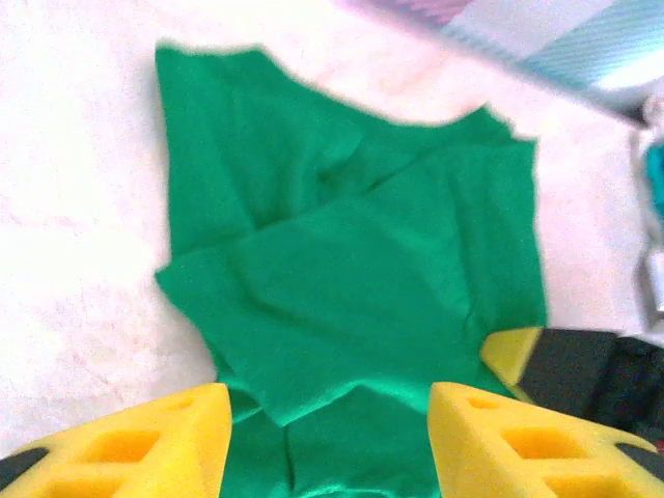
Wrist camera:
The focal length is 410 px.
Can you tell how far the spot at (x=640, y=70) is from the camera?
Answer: 13.9 in
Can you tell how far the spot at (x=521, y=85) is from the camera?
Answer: 12.3 in
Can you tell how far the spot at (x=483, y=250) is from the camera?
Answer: 10.1 in
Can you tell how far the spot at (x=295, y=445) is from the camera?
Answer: 7.3 in
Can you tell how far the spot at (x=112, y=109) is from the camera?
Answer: 6.8 in
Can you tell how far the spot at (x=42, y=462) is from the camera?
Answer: 2.4 in
